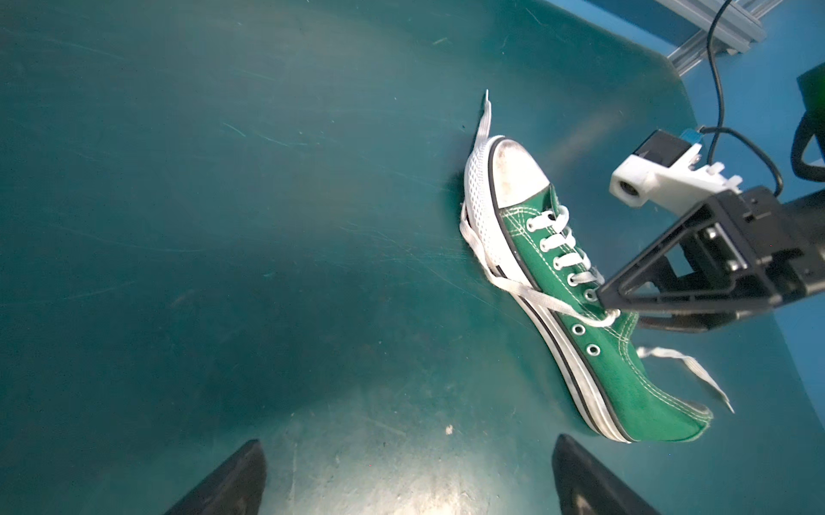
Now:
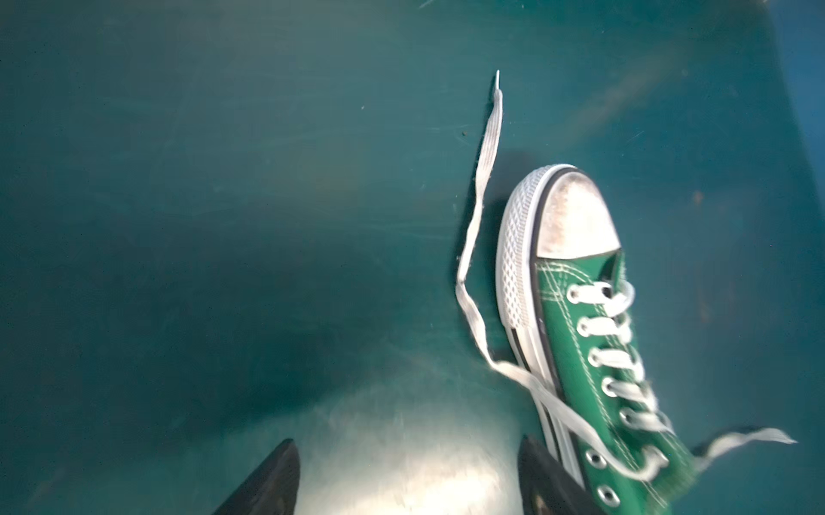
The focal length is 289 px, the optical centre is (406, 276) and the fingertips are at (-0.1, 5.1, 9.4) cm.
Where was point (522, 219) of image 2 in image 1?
[480, 185]
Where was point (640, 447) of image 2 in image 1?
[603, 311]
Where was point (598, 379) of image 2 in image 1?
[564, 277]
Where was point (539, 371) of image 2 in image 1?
[524, 284]
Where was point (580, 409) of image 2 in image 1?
[558, 297]
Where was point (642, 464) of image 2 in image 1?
[605, 318]
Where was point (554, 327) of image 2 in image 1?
[525, 253]
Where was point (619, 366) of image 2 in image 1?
[574, 263]
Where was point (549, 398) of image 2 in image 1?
[536, 294]
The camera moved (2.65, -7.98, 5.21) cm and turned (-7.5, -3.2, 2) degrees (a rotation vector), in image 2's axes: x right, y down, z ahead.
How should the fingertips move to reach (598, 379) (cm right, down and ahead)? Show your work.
In image 1: (564, 277)
Lens distortion: small
Without the rotation = (564, 277) rotated by (7.5, 3.2, -2) degrees = (587, 232)
Disparity in y = 232 - 379 = -147 px
Pixels from centre = 232 - 276 = -44 px
Depth = (focal length × move down - pixels from centre × move ahead) / disparity = (289 × (-7.98) - (-44) × 5.21) / (-147) = (-2306.22 - (-229.24)) / (-147) = -2076.98 / (-147) = 14.1 cm
Right of the camera ≈ 9.4 cm
Down from the camera ≈ 4.7 cm
Offset = (right, down, depth) - fingertips = (9.4, 4.7, 14.1) - (-0.1, 5.1, 9.4) = (9.5, -0.4, 4.7) cm
Would closing now pinch that exact spot? no
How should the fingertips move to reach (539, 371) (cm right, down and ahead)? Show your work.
In image 1: (524, 284)
Lens distortion: small
Without the rotation = (524, 284) rotated by (7.5, 3.2, -2) degrees = (544, 241)
Disparity in y = 241 - 371 = -130 px
Pixels from centre = 241 - 276 = -35 px
Depth = (focal length × move down - pixels from centre × move ahead) / disparity = (289 × (-7.98) - (-35) × 5.21) / (-130) = (-2306.22 - (-182.35)) / (-130) = -2123.87 / (-130) = 16.3 cm
Right of the camera ≈ 7.6 cm
Down from the camera ≈ 5.1 cm
Offset = (right, down, depth) - fingertips = (7.6, 5.1, 16.3) - (-0.1, 5.1, 9.4) = (7.7, 0.0, 6.9) cm
Would closing now pinch that exact spot? no
